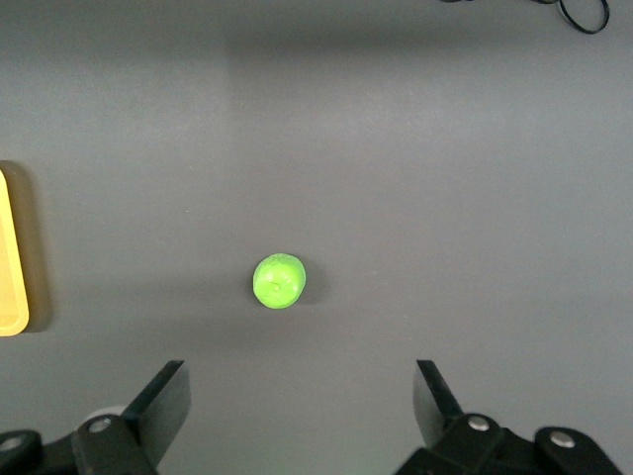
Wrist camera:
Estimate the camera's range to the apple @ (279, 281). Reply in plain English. The distance between the lens and the apple @ (279, 281) is 517 mm.
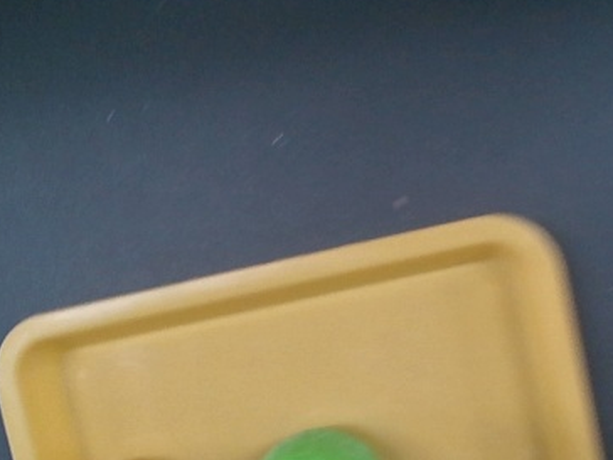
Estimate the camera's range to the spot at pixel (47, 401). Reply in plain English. The distance between the lens and the spot at pixel (47, 401) is 401 mm.
